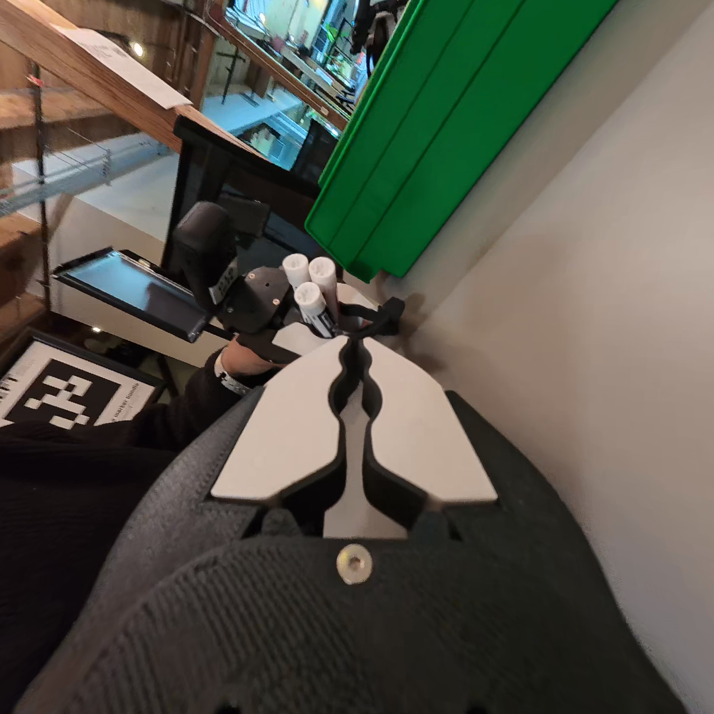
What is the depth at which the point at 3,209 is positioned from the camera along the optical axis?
247.5cm

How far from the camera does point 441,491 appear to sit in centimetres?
6.6

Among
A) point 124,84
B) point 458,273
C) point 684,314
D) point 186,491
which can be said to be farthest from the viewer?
point 124,84

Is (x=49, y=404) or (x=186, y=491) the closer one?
(x=186, y=491)

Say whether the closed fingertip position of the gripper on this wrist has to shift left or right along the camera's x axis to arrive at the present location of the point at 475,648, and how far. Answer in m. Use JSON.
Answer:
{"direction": "right", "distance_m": 0.017}

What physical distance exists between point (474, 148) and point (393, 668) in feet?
0.92

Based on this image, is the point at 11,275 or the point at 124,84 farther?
the point at 11,275

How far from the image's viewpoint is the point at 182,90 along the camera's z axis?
4732 mm

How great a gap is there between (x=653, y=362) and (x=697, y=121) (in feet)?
0.33

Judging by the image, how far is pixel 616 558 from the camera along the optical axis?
0.08 m

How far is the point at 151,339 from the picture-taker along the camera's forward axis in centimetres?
446.8

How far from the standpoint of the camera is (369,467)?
2.85 inches

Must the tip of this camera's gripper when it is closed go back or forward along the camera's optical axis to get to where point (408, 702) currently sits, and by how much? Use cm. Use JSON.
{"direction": "back", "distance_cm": 10.8}

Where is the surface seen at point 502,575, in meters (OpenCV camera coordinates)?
(0.024, 0.036, 0.049)

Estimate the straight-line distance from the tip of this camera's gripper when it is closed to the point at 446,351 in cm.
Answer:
7.0

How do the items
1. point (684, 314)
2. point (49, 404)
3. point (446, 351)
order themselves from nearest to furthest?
point (684, 314), point (446, 351), point (49, 404)

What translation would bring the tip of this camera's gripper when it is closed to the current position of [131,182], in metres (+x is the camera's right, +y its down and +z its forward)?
(-2.958, -2.288, 3.783)

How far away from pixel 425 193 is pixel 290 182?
0.63 metres

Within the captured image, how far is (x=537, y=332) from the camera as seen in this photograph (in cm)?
13.6

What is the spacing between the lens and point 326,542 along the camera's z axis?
0.175 ft

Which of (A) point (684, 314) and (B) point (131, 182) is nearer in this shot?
(A) point (684, 314)

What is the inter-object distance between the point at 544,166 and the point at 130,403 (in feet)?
3.03

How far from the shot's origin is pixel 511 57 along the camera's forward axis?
0.629 feet

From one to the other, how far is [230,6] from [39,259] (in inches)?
180.77

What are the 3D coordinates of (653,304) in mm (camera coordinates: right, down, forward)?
(101, -18, 102)

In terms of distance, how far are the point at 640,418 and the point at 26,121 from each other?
4.55 meters

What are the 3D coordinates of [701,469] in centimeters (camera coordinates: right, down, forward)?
(8.9, 2.9, 7.7)
